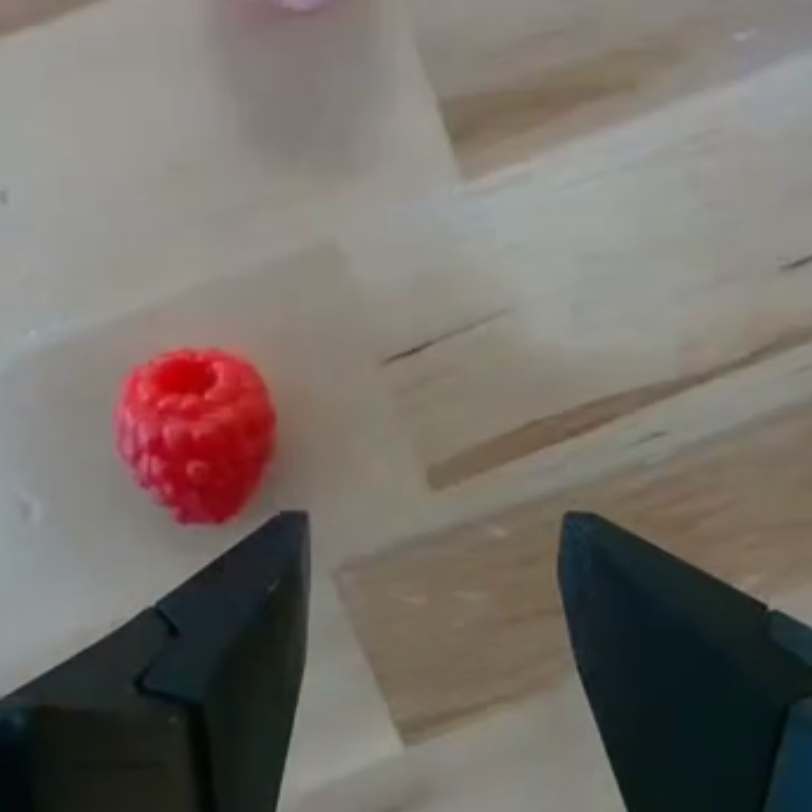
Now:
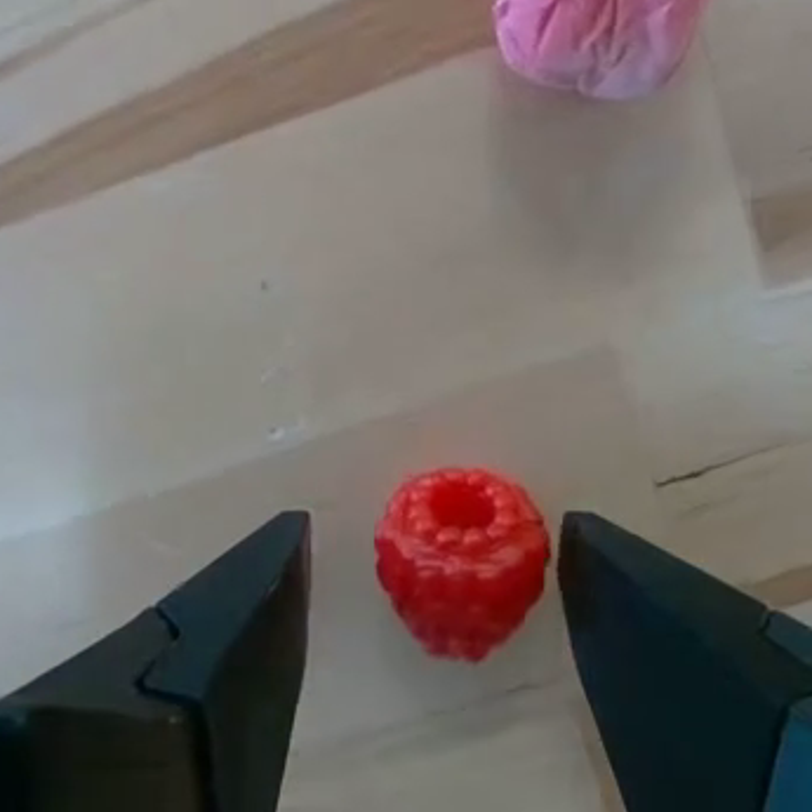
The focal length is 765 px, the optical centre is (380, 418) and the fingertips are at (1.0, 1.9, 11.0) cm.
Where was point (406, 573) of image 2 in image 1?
[134, 441]
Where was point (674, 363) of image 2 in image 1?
[388, 253]
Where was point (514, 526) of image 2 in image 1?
[233, 391]
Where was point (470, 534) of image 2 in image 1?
[188, 398]
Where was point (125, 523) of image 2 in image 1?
out of view
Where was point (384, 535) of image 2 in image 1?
[120, 412]
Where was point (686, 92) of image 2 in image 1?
[374, 2]
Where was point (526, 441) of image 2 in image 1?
[265, 329]
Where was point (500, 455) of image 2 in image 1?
[239, 341]
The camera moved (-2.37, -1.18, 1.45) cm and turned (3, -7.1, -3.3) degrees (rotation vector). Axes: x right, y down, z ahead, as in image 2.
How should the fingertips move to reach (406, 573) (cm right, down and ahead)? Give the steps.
Match in image 1: (134, 441)
Lens distortion: small
With the camera's turn undone = (134, 441) rotated by (-3, 7.1, 3.3) degrees = (233, 469)
Disparity in x = 233 - 406 = -173 px
Pixels from centre = 233 - 380 = -147 px
Depth = (focal length · move right - pixels from centre · move ahead) / disparity = (765 · (-2.37) - (-147) · 1.45) / (-173) = (-1813.05 - (-213.15)) / (-173) = -1599.9 / (-173) = 9.2 cm
Right of the camera = (x - centre x) · depth / focal length = (406 - 380) · 9.2 / 765 = 0.3 cm
Down from the camera = (y - centre y) · depth / focal length = (573 - 418) · 9.2 / 765 = 1.9 cm
Offset = (right, down, depth) - fingertips = (0.3, 1.9, 9.2) - (1.0, 1.9, 11.0) = (-0.7, 0.0, -1.8) cm
Between the fingers? yes
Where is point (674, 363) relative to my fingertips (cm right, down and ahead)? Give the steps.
Match in image 1: (388, 253)
Lens distortion: small
With the camera's turn undone = (388, 253) rotated by (-3, 7.1, 3.3) degrees = (491, 297)
Disparity in x = 491 - 674 = -183 px
Pixels from centre = 491 - 380 = 111 px
Depth = (focal length · move right - pixels from centre · move ahead) / disparity = (765 · (-2.37) - 111 · 1.45) / (-183) = (-1813.05 - 160.95) / (-183) = -1974 / (-183) = 10.8 cm
Right of the camera = (x - centre x) · depth / focal length = (674 - 380) · 10.8 / 765 = 4.2 cm
Down from the camera = (y - centre y) · depth / focal length = (363 - 418) · 10.8 / 765 = -0.8 cm
Offset = (right, down, depth) - fingertips = (4.2, -0.8, 10.8) - (1.0, 1.9, 11.0) = (3.2, -2.7, -0.2) cm
Between the fingers? no
